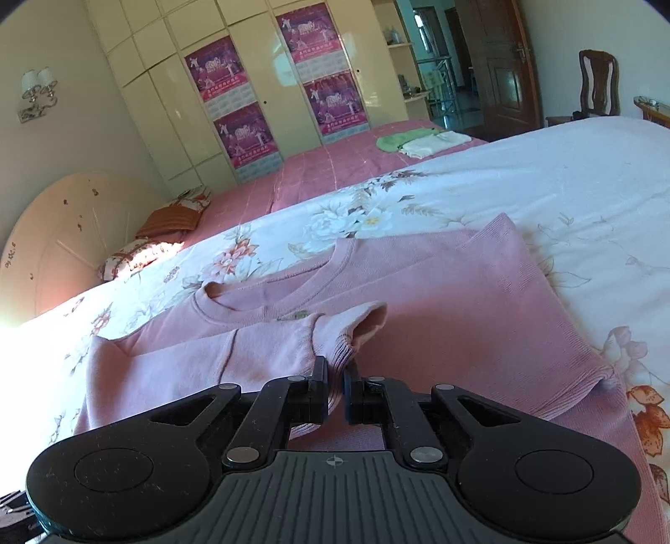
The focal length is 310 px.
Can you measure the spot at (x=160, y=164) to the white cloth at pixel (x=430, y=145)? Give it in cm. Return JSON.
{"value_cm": 216}
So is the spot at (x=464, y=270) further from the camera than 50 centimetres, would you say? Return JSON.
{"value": false}
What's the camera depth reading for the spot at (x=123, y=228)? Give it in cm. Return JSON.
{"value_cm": 158}
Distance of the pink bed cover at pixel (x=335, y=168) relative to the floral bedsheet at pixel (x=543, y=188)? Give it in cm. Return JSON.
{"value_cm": 119}
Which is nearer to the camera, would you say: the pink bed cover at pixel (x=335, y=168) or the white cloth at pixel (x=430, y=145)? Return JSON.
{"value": "white cloth"}
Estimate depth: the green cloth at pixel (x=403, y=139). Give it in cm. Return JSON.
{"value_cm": 136}
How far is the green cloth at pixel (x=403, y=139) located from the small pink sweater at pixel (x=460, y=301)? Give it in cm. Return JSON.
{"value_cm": 136}
